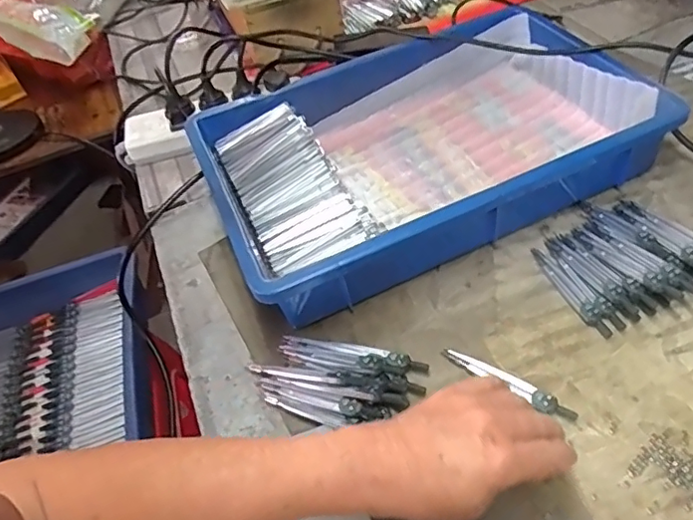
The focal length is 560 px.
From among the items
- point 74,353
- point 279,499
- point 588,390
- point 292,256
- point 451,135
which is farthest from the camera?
point 74,353

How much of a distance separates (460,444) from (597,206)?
0.325m

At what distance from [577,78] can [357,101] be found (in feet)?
0.819

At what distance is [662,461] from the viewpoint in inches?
14.15

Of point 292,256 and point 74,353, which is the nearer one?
point 292,256

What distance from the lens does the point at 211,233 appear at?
59.2cm

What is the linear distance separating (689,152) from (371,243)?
36.6cm

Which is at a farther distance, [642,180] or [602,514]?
[642,180]

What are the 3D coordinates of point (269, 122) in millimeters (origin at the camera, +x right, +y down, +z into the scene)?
(-80, -145, 597)

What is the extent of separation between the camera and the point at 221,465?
31.6 cm

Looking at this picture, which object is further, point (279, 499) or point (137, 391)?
point (137, 391)

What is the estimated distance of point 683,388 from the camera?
15.37 inches

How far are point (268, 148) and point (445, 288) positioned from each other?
221 mm

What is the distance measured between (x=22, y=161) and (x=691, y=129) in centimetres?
95.7

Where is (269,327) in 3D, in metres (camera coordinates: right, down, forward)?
(-0.067, 0.060, 0.502)

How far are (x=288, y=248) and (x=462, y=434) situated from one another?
0.268 metres

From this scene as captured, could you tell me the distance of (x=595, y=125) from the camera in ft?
1.921

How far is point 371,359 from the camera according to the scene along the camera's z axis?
1.412 ft

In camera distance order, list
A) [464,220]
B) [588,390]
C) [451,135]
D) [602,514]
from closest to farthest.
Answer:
1. [602,514]
2. [588,390]
3. [464,220]
4. [451,135]

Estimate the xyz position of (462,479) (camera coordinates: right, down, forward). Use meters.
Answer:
(0.062, 0.117, 0.291)

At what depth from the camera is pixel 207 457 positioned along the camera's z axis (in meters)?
0.321

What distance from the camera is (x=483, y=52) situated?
0.668 m

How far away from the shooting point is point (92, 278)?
2.474 feet
